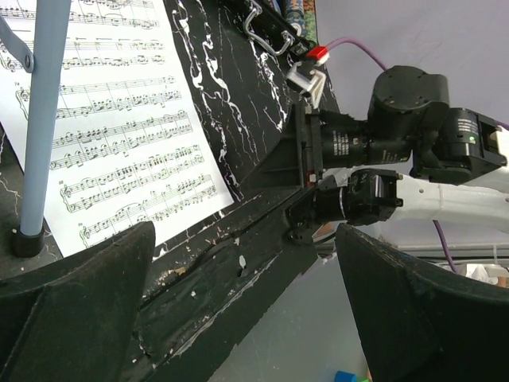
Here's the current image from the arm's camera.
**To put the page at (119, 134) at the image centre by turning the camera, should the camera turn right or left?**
left

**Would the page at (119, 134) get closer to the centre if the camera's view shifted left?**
yes

